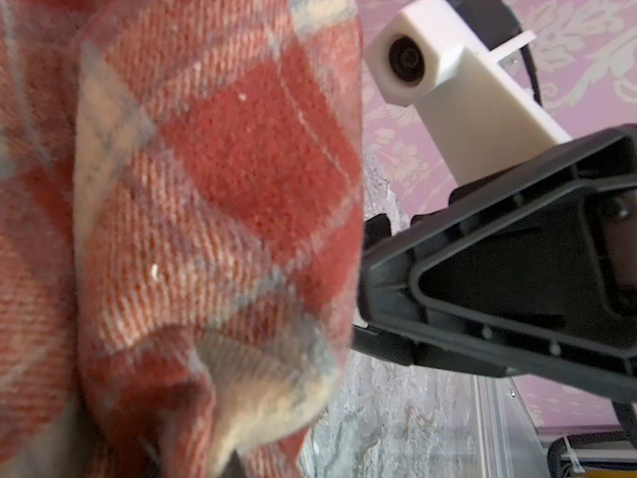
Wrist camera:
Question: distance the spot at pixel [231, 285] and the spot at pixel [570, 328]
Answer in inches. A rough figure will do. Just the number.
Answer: 4

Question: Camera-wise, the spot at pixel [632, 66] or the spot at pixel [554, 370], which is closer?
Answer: spot at pixel [554, 370]

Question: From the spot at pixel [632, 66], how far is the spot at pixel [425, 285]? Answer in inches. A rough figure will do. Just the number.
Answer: 16

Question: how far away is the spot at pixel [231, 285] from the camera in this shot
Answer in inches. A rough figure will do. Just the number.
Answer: 4

